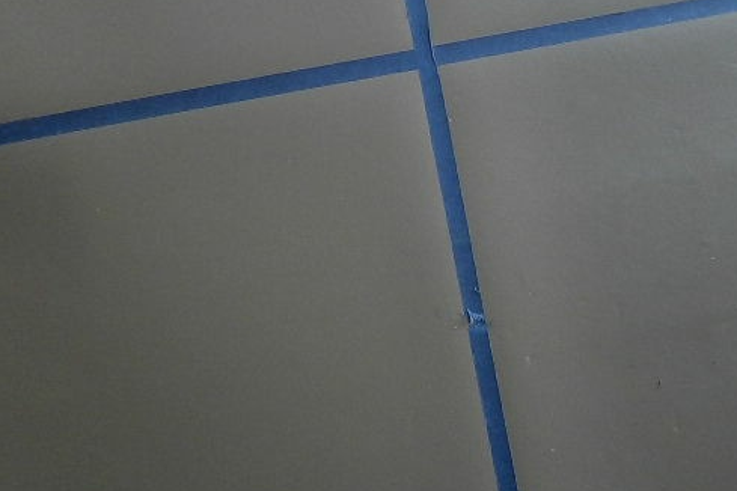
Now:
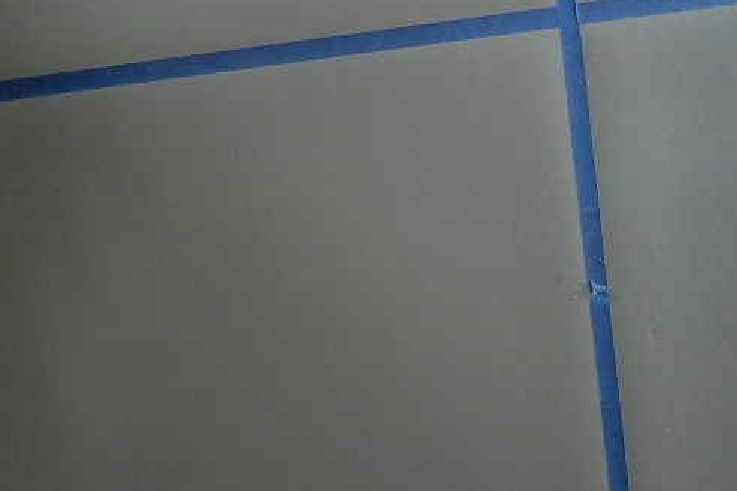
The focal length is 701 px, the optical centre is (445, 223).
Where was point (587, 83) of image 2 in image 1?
[448, 121]
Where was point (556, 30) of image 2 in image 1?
[415, 72]
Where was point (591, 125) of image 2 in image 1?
[456, 161]
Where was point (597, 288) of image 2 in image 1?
[474, 317]
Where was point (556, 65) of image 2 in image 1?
[418, 105]
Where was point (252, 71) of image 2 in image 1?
[114, 127]
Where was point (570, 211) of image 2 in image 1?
[442, 245]
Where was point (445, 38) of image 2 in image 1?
[307, 85]
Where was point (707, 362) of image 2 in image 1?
[584, 379]
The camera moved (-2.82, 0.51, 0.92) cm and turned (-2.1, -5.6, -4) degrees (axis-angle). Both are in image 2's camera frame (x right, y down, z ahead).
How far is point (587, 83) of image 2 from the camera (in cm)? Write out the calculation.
Same point in image 1: (448, 121)
Lens distortion: small
Without the rotation = (448, 121) rotated by (2.1, 5.6, 4) degrees = (525, 97)
Parallax in x = 525 - 587 = -62 px
Pixels from centre = 525 - 445 = 80 px
Depth = (focal length * move right - pixels from centre * move ahead) / parallax = (701 * (-2.82) - 80 * 0.92) / (-62) = (-1976.82 - 73.6) / (-62) = -2050.42 / (-62) = 33.1 cm
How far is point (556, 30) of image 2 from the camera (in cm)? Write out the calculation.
Same point in image 1: (415, 72)
Lens distortion: small
Without the rotation = (415, 72) rotated by (2.1, 5.6, 4) degrees = (495, 45)
Parallax in x = 495 - 556 = -61 px
Pixels from centre = 495 - 445 = 50 px
Depth = (focal length * move right - pixels from centre * move ahead) / parallax = (701 * (-2.82) - 50 * 0.92) / (-61) = (-1976.82 - 46) / (-61) = -2022.82 / (-61) = 33.2 cm
